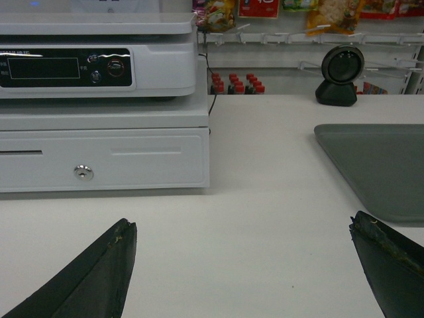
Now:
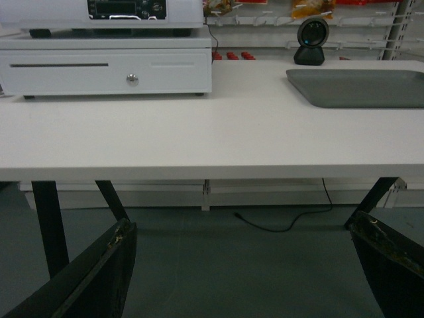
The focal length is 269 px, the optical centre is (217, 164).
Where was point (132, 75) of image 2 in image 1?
[82, 167]
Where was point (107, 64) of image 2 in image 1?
[40, 151]
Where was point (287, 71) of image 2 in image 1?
[316, 128]
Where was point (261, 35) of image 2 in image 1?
[269, 54]
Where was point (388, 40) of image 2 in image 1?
[418, 60]
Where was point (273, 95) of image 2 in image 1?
[303, 181]
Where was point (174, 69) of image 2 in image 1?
[149, 158]
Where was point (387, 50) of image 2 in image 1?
[415, 72]
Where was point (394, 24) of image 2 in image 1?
out of view
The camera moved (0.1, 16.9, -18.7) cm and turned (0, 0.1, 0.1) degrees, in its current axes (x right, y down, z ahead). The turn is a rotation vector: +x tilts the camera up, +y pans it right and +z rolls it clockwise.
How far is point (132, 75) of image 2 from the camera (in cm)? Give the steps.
Same point in image 1: (82, 167)
Lens distortion: small
Corrected for the turn = (82, 167) rotated by (0, -0.1, -0.1) degrees = (81, 167)
Disparity in y = 167 - 75 = 92 px
Pixels from centre = 167 - 164 = 3 px
Depth = (focal length * move down - pixels from centre * move ahead) / disparity = (269 * 16.9 - 3 * (-18.7)) / 92 = (4546.1 - (-56.1)) / 92 = 4602.2 / 92 = 50.0 cm
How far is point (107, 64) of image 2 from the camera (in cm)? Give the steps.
Same point in image 1: (40, 151)
Lens distortion: small
Corrected for the turn = (40, 151) rotated by (0, -0.1, -0.1) degrees = (39, 151)
Disparity in y = 151 - 64 = 87 px
Pixels from centre = 151 - 164 = -13 px
Depth = (focal length * move down - pixels from centre * move ahead) / disparity = (269 * 16.9 - (-13) * (-18.7)) / 87 = (4546.1 - 243.1) / 87 = 4303 / 87 = 49.5 cm
